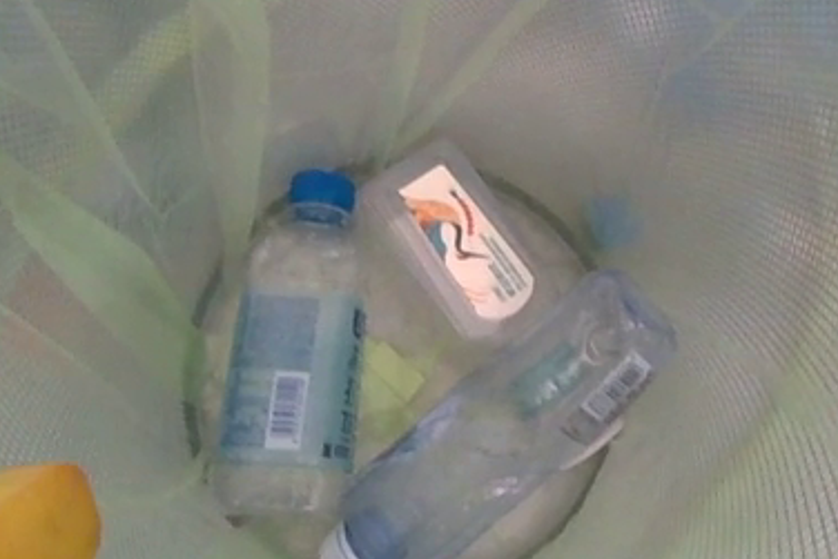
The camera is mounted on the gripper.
If a tool must reach the white label at (473,252) from the side not facing the blue-capped bottle at (290,397), is that left or right, from the camera's view?
A. right
B. left
=> A
Suppose a fan blew on the blue-capped bottle at (290,397) from the side that faces the centre of the picture. Which way would it get pushed, right or left?
A. right
B. left
=> B
Going to the blue cap at (315,185) after the white label at (473,252), would the gripper head right or left?
A. right
B. left
=> B
If I slice the image with a vertical cut through the gripper, which piece, right or left, would not contain the blue cap at (315,185)?
A. left
B. right
=> B
